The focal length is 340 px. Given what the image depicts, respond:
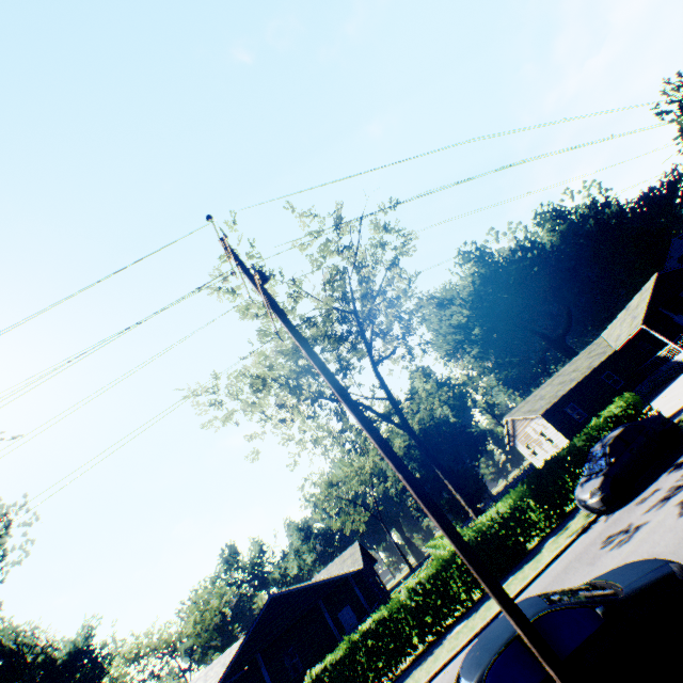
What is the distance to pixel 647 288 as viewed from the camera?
30.8m

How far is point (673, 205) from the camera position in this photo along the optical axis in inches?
2726

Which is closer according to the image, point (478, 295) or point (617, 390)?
point (617, 390)

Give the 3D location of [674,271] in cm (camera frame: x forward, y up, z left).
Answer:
(3080, 630, -3008)

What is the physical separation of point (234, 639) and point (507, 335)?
90.0 metres

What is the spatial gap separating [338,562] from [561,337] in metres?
55.1

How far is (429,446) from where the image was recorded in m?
57.9

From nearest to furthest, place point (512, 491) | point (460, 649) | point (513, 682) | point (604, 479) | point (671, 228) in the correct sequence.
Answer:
point (513, 682), point (460, 649), point (604, 479), point (512, 491), point (671, 228)

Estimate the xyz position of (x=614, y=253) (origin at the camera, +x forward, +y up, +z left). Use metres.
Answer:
(56.09, 14.46, -44.79)

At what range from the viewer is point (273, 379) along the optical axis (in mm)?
23141

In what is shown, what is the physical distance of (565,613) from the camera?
497cm

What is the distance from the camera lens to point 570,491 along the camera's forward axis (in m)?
16.5

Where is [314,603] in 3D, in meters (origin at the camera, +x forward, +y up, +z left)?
(23.22, -17.81, 1.85)

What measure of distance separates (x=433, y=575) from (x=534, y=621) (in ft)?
42.2

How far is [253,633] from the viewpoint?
23.0 meters

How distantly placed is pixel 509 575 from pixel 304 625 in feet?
65.3

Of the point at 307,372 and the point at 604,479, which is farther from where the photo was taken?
the point at 307,372

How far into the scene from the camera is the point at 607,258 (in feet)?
185

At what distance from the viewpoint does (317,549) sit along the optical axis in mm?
78500

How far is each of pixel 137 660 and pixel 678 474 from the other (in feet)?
329

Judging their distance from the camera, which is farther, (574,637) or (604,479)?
(604,479)

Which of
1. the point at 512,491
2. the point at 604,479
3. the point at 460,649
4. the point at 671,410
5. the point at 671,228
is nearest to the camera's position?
the point at 460,649

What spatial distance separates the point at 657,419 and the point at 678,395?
37.2 ft
